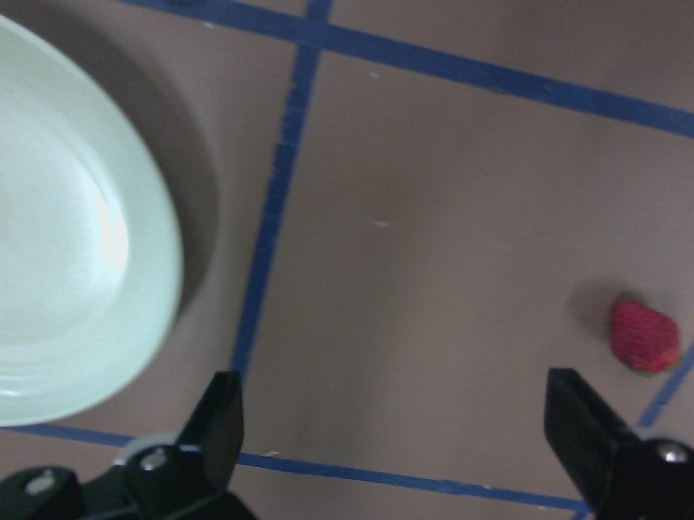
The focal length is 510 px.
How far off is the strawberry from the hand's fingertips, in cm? approx 15.4 centimetres
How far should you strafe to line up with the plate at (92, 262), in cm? Best guess: 13.4 centimetres to the left.
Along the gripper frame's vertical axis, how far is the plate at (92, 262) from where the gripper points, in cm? Shift 2.1 centimetres up.
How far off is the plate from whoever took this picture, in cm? Depth: 23.2 centimetres.
